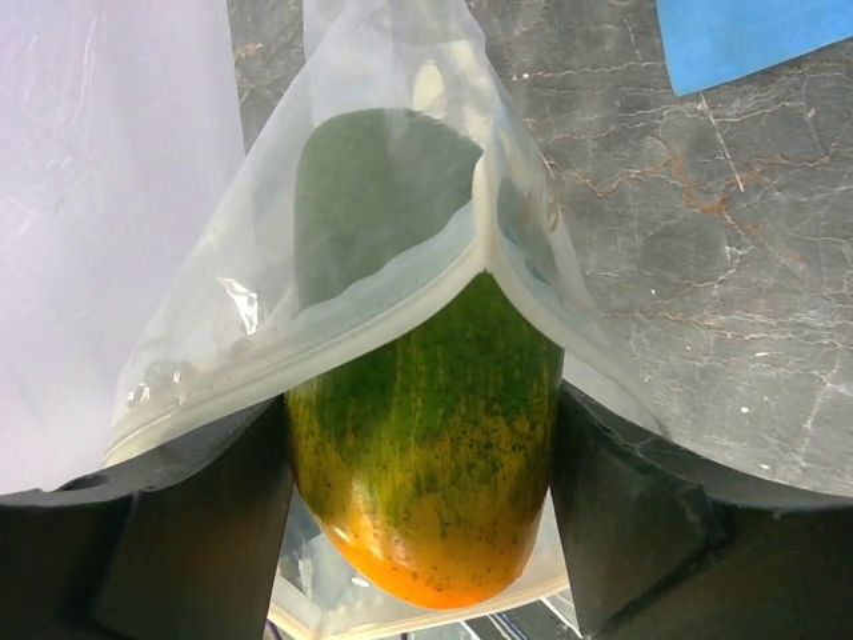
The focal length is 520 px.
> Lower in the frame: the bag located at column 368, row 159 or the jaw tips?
the jaw tips
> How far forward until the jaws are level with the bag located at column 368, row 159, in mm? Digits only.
27
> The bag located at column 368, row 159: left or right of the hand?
left
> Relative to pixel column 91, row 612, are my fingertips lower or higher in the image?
higher
